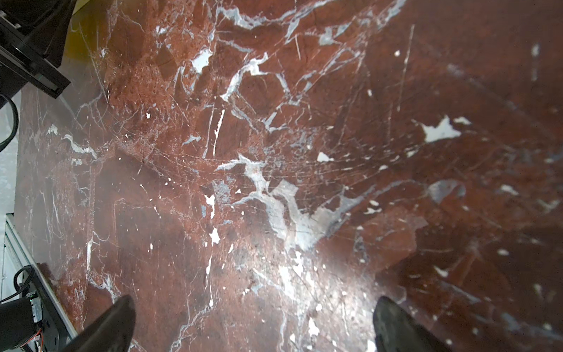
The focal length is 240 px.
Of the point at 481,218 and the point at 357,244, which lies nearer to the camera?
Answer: The point at 481,218 sits closer.
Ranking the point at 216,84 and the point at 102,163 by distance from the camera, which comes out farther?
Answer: The point at 102,163 lies farther out.
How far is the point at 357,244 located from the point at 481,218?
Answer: I'd say 1.9 inches.
